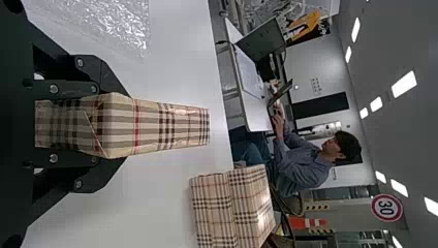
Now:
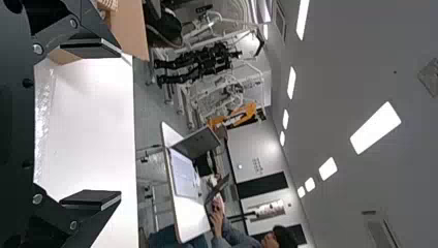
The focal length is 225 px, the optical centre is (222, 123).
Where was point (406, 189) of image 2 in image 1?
out of view
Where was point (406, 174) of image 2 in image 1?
out of view
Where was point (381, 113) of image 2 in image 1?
out of view
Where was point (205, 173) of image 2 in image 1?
[267, 78]
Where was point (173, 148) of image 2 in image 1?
[237, 45]
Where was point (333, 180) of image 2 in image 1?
[408, 95]
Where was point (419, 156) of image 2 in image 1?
out of view
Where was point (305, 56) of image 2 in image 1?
out of view
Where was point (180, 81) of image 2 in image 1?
out of view
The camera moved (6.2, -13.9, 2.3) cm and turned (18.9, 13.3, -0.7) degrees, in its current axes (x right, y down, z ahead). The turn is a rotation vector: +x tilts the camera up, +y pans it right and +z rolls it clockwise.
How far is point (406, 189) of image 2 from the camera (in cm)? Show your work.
In image 1: out of view, so can't triangulate
Depth by eye ≈ 247.9 cm
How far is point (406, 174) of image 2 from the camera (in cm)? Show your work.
In image 1: out of view, so can't triangulate
Depth by eye ≈ 242.0 cm
